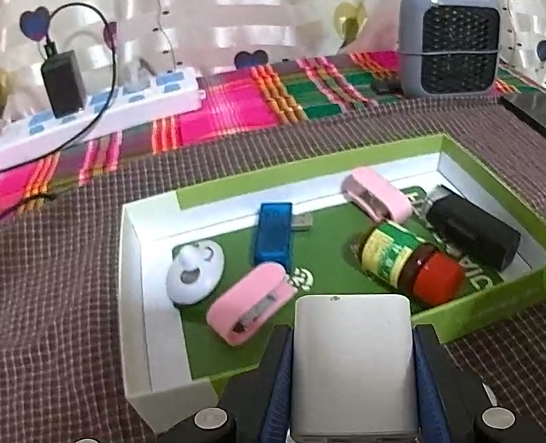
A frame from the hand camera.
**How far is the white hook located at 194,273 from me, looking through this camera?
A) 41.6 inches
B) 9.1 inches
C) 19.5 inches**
B

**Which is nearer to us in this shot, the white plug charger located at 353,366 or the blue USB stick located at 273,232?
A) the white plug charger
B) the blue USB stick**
A

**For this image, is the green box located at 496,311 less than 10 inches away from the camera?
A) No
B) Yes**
B

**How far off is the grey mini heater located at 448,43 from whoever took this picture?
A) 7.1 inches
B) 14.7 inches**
B

